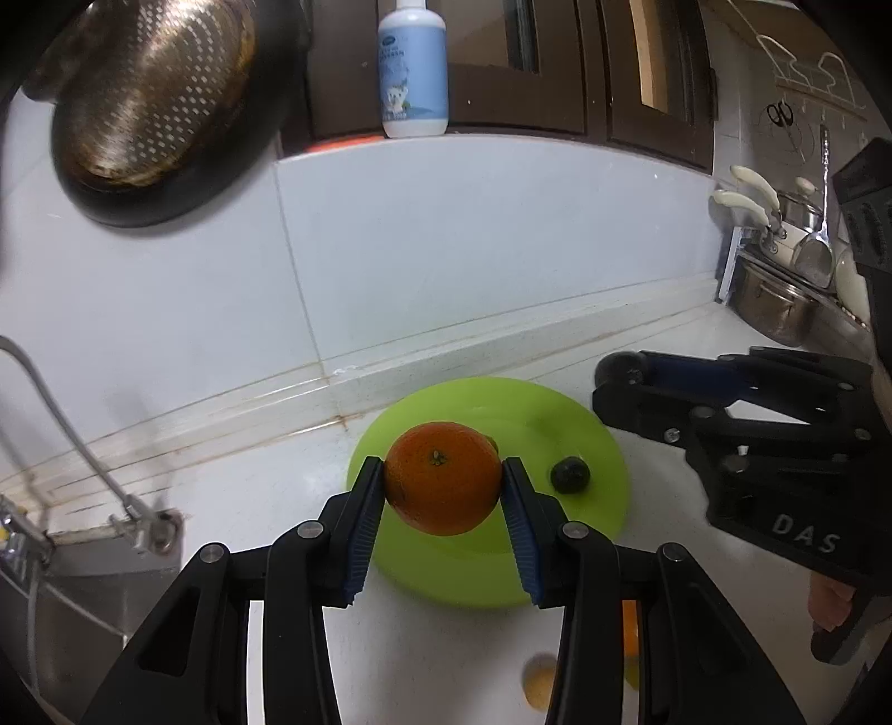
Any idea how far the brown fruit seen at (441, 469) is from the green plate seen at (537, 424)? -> ~22.0 cm
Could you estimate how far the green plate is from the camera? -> 29.8 cm.
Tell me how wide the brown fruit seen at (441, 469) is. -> Around 3.6 cm, I'd say.
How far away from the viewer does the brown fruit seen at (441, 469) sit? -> It's roughly 9.5 cm from the lens.
